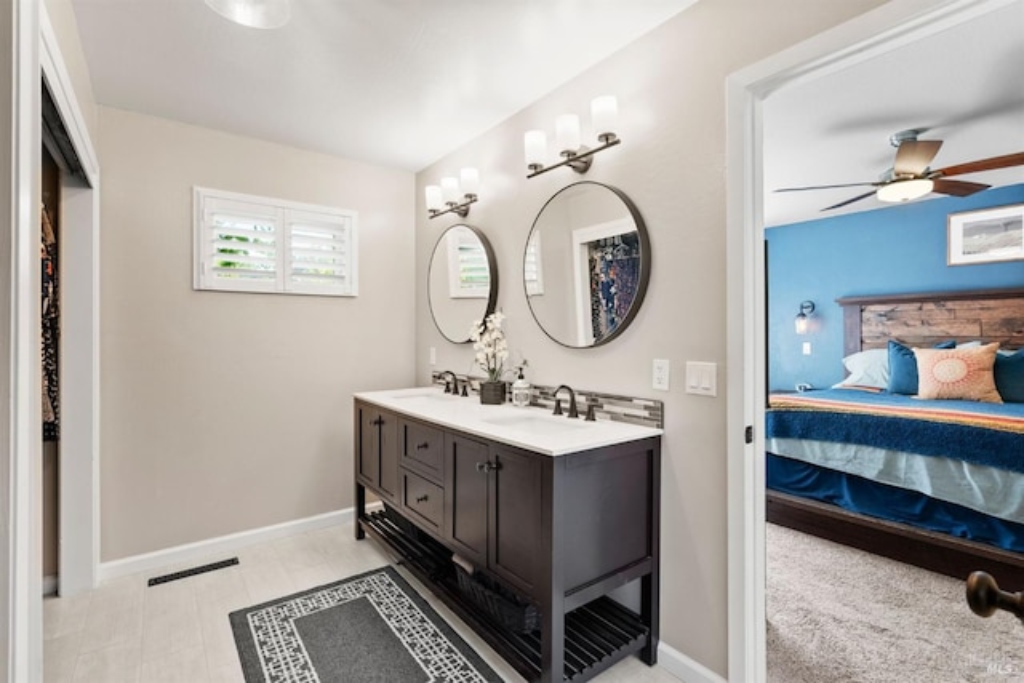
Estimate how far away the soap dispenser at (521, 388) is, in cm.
247.3
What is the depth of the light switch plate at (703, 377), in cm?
173.7
